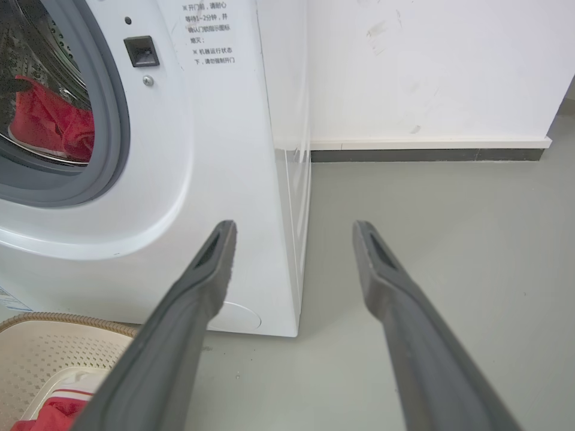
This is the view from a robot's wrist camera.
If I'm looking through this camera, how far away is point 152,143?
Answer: Close to 29.4 cm.
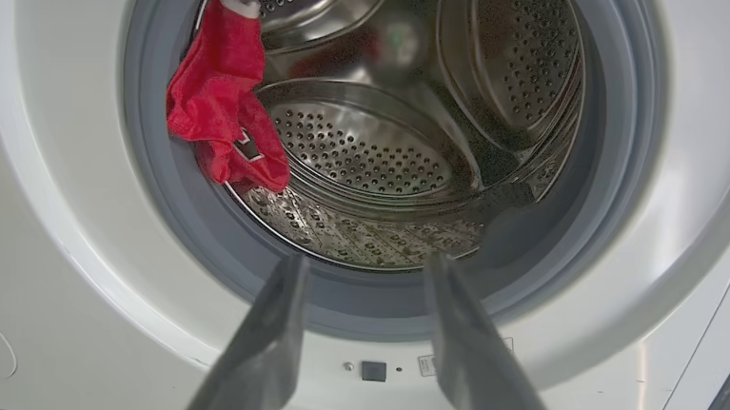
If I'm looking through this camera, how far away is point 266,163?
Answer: Close to 44.5 cm.
